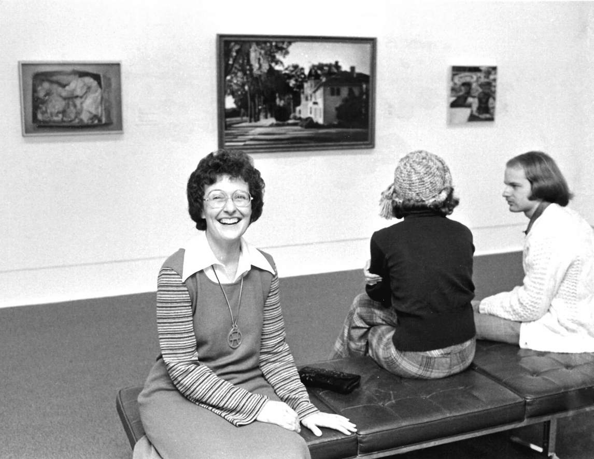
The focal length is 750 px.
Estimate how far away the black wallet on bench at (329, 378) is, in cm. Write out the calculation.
Edge pixels: (298, 373), (360, 385)
Physical size ≈ 34.7 cm
Size in pixels = √((360 − 298)² + (385 − 373)²) = 63 px
Depth = focal length × physical size / size in pixels = 750 × 34.7 / 63 = 413.1 cm
